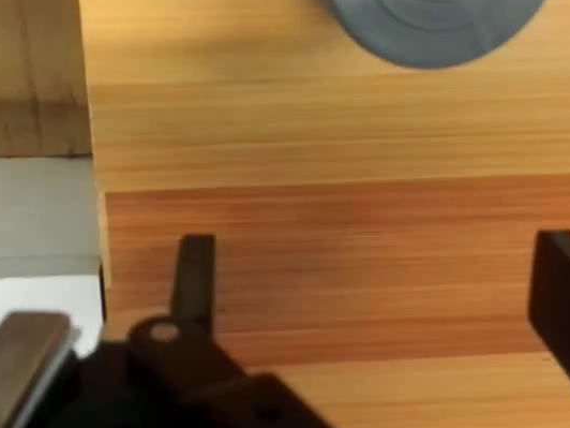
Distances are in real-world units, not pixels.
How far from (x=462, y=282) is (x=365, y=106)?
65 millimetres

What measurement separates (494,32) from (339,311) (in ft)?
0.385

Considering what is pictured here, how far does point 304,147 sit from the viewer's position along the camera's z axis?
0.717ft

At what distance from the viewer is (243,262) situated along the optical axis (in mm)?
231

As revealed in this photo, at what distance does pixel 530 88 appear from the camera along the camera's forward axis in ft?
0.718

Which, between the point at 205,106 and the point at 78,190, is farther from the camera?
the point at 78,190

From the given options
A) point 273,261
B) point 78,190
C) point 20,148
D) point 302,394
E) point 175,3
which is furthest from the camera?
point 20,148

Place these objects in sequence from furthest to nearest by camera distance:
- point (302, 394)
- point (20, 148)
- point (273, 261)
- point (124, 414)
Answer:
point (20, 148)
point (302, 394)
point (273, 261)
point (124, 414)

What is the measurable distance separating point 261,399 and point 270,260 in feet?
0.444

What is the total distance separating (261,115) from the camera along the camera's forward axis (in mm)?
213

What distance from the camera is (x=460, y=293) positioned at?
244 millimetres

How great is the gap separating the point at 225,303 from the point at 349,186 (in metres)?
0.051

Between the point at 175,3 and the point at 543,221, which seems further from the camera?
the point at 543,221

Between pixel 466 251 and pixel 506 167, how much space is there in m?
0.028

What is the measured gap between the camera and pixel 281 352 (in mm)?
246

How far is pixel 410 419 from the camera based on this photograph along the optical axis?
0.262 m

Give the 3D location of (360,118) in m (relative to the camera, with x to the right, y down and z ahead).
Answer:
(0.021, -0.026, 0.217)

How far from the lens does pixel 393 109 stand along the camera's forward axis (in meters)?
0.217

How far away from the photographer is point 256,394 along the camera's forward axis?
3.85 inches

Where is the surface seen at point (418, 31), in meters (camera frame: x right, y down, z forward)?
(0.024, -0.033, 0.143)

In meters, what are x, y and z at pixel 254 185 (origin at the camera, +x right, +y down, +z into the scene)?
(-0.009, -0.008, 0.221)

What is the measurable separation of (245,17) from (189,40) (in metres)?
0.016
